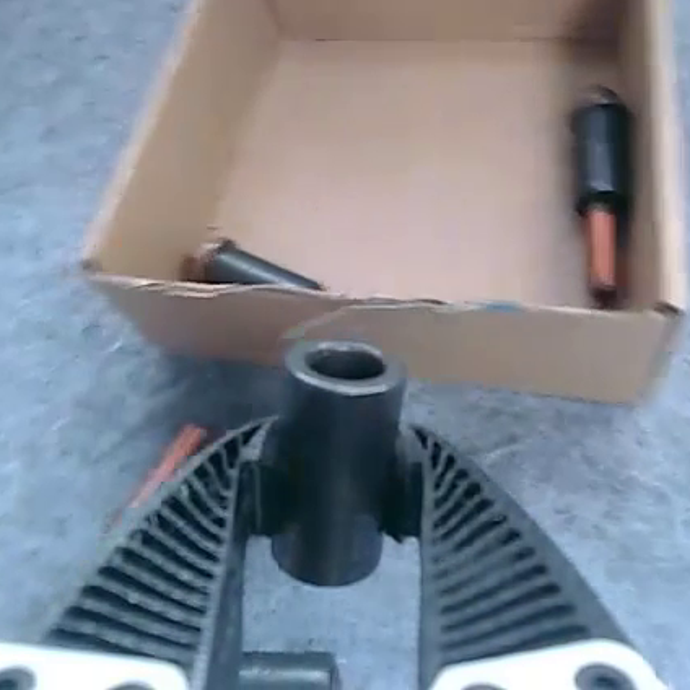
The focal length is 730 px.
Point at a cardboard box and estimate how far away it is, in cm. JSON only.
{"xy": [358, 116], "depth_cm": 28.0}
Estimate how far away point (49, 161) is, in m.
0.297
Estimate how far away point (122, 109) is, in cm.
30.8
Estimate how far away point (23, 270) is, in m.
0.267
